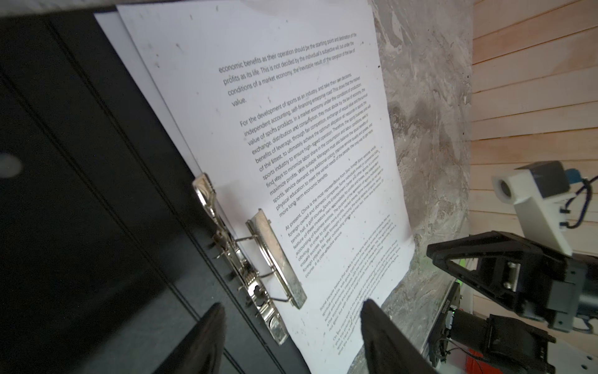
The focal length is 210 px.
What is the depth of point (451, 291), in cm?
49.8
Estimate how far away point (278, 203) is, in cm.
14.6
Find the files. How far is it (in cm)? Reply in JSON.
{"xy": [291, 97], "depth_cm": 14.7}
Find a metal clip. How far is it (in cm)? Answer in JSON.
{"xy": [274, 259], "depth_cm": 13.4}
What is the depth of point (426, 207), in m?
0.357
